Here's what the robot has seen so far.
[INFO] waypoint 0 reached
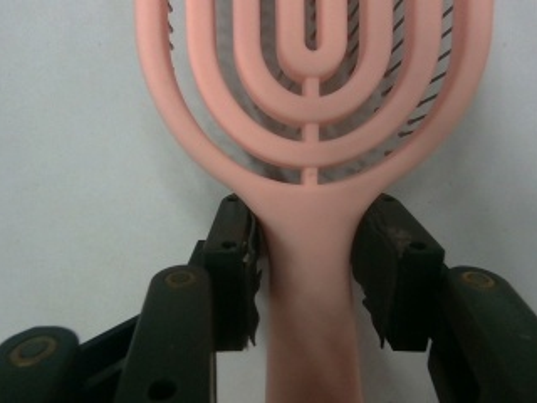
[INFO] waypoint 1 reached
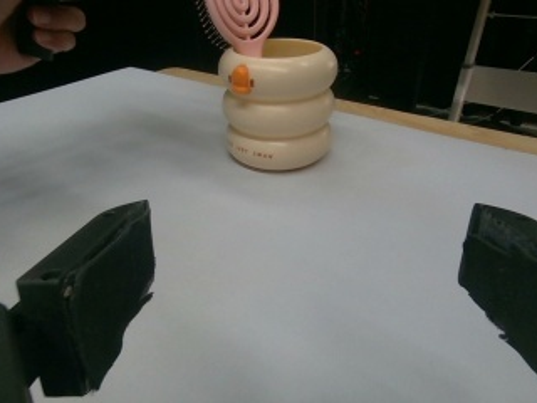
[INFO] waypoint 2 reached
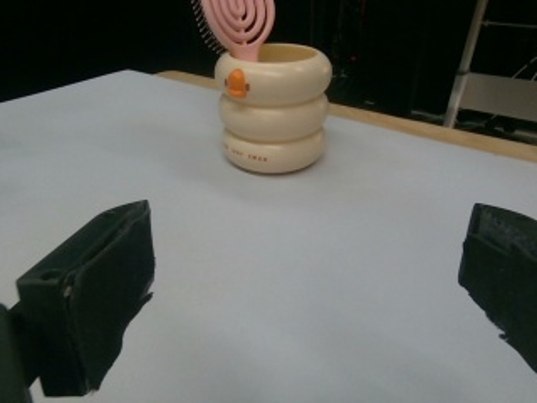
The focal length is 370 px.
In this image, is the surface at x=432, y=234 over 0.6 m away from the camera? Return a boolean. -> False
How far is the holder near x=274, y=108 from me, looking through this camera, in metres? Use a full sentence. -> The camera is separated from the holder near x=274, y=108 by 0.301 m.
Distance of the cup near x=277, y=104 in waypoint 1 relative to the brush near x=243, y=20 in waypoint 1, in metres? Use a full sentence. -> The real-world distance between the brush near x=243, y=20 in waypoint 1 and the cup near x=277, y=104 in waypoint 1 is approximately 0.068 m.
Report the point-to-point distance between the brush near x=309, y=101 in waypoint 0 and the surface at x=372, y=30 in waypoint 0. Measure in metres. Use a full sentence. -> distance from the brush near x=309, y=101 in waypoint 0 to the surface at x=372, y=30 in waypoint 0 is roughly 0.018 m
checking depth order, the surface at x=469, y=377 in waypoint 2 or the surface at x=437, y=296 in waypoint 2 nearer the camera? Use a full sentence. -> Comparing the surface at x=469, y=377 in waypoint 2 with the surface at x=437, y=296 in waypoint 2, the nearer to the camera is the surface at x=469, y=377 in waypoint 2.
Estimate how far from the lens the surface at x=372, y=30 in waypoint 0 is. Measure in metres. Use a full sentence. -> The surface at x=372, y=30 in waypoint 0 is at a depth of 0.069 m.
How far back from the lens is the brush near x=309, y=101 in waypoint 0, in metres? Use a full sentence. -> Judging by eye, the brush near x=309, y=101 in waypoint 0 is 0.069 m from the camera.
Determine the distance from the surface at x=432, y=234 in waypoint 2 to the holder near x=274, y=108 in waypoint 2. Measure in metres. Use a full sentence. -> The vector from the surface at x=432, y=234 in waypoint 2 to the holder near x=274, y=108 in waypoint 2 has a length of 0.156 m.
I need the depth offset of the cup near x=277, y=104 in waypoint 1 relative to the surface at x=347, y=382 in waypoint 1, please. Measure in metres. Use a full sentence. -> Along the optical axis, the cup near x=277, y=104 in waypoint 1 is offset behind the surface at x=347, y=382 in waypoint 1 by 0.124 m.
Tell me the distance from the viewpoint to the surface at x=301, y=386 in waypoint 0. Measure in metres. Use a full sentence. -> The scene depth at the surface at x=301, y=386 in waypoint 0 is 0.079 m.
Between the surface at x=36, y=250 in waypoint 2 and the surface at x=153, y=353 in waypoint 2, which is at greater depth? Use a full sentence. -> Of the surface at x=36, y=250 in waypoint 2 and the surface at x=153, y=353 in waypoint 2, the camera is farther from the surface at x=36, y=250 in waypoint 2.
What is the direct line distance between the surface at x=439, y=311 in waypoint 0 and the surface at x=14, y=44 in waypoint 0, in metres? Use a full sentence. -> The surface at x=439, y=311 in waypoint 0 and the surface at x=14, y=44 in waypoint 0 are 0.133 m apart.
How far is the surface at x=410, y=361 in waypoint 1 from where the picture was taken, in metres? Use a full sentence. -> The surface at x=410, y=361 in waypoint 1 appears at a camera distance of 0.179 m.
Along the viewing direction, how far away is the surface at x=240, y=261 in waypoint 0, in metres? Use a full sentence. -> Relative to the camera, the surface at x=240, y=261 in waypoint 0 sits at a depth of 0.067 m.
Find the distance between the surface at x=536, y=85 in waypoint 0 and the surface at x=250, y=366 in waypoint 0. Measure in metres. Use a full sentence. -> Going straight from the surface at x=536, y=85 in waypoint 0 to the surface at x=250, y=366 in waypoint 0 covers 0.119 m.
